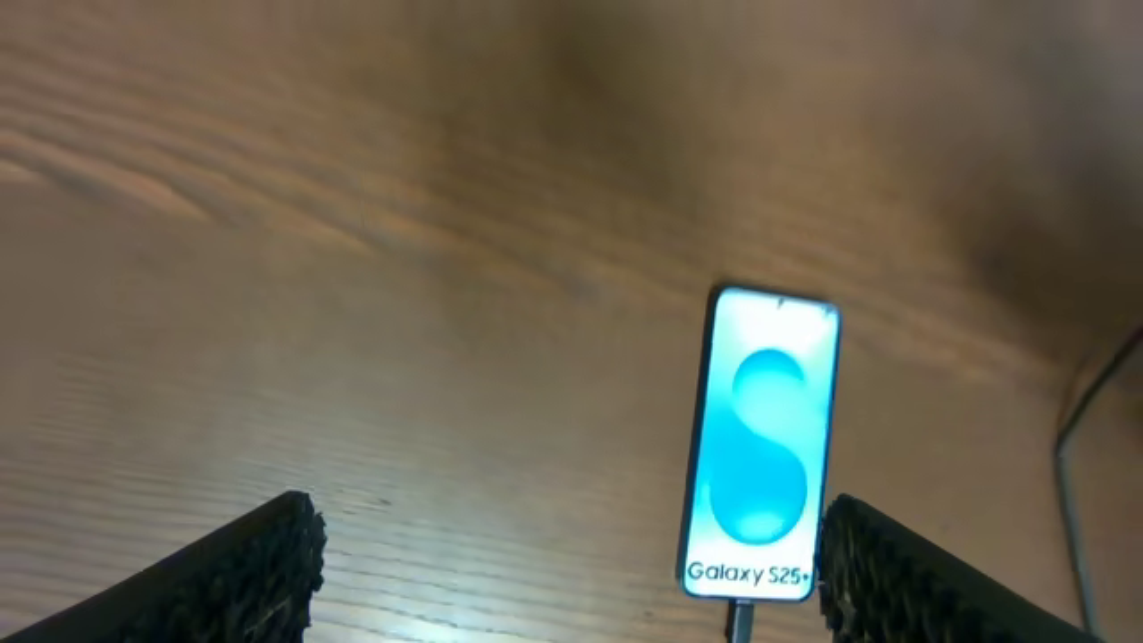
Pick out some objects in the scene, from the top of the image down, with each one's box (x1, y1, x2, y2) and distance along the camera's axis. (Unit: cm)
1. smartphone: [677, 284, 841, 602], 30.0 cm
2. black cable: [1054, 325, 1143, 638], 35.7 cm

